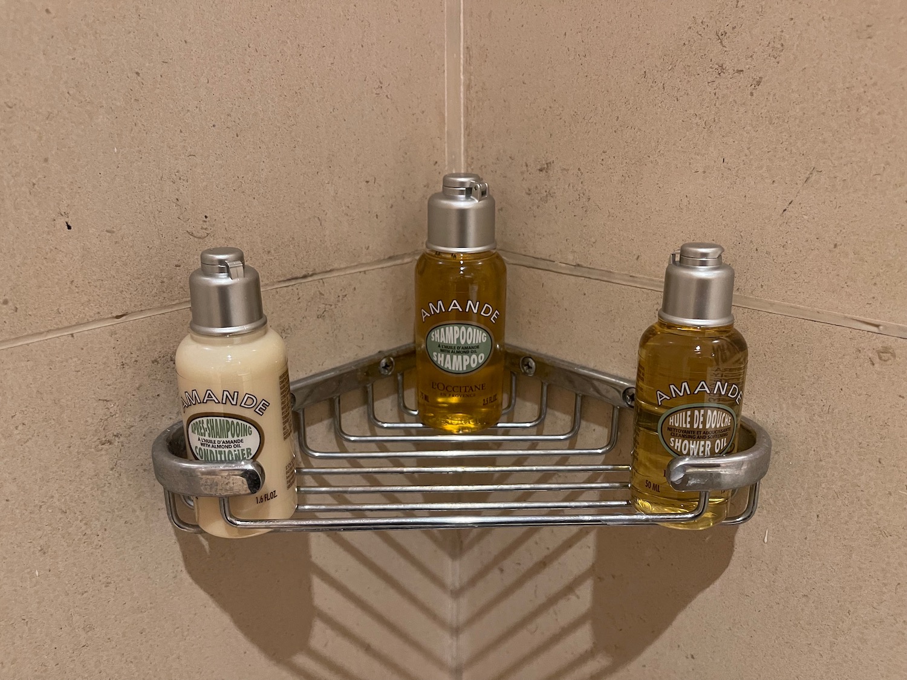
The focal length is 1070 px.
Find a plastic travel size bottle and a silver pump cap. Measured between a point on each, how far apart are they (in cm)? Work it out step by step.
Plastic travel size bottle: pixel (236, 389), depth ≈ 35.0 cm
Silver pump cap: pixel (225, 295), depth ≈ 34.7 cm
Offset in the image plane ≈ 3.1 cm
Depth offset = 35.0 - 34.7 = 0.3 cm
Total distance = √(offset in the image plane² + depth offset²) = √(3.1² + 0.3²) = 3.1 cm
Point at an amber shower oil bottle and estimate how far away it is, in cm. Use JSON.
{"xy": [687, 382], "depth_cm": 36.3}
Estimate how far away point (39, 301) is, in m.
0.346
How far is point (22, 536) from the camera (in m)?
0.356
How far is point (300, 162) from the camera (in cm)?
40.5
